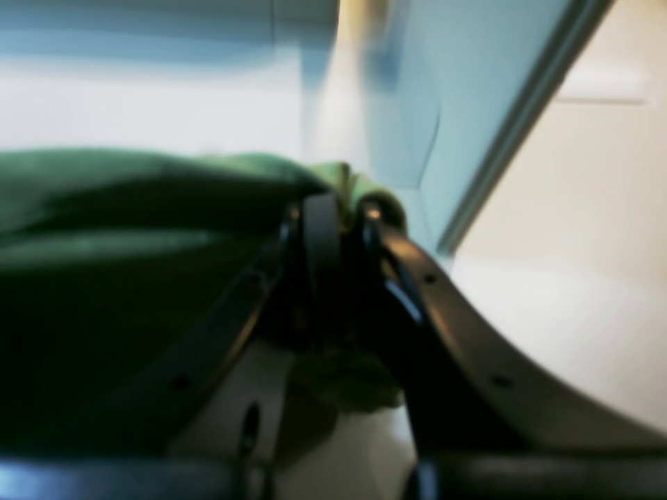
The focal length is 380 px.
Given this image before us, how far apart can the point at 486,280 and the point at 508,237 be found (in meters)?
0.073

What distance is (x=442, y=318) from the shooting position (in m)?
0.070

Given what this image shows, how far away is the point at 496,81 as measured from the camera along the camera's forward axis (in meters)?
0.293

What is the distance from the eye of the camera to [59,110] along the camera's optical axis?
46.9 cm

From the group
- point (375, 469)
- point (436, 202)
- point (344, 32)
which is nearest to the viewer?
point (375, 469)

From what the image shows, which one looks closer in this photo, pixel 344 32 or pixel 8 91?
pixel 8 91

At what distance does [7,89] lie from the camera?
0.477 m

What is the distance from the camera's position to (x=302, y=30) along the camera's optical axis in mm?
625

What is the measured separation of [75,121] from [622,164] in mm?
734

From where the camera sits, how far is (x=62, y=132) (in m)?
0.450

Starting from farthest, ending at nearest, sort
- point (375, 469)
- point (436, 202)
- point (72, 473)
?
1. point (436, 202)
2. point (375, 469)
3. point (72, 473)

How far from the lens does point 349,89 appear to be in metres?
0.553

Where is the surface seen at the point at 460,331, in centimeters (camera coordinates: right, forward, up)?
(2.2, 6.6, -1.4)

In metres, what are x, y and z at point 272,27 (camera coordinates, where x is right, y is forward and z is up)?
(-0.098, 0.619, 0.360)

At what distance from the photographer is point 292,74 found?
55.7 cm

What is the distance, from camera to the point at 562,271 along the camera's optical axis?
1.398 feet

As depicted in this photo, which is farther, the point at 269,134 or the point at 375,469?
the point at 269,134

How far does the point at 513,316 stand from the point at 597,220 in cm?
20.3

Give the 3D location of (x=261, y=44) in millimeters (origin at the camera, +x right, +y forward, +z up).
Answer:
(-110, 589, 316)

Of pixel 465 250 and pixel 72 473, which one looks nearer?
pixel 72 473

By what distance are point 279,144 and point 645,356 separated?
47.1 centimetres

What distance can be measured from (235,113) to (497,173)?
0.337 metres

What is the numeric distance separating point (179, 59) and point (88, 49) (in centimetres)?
12.2
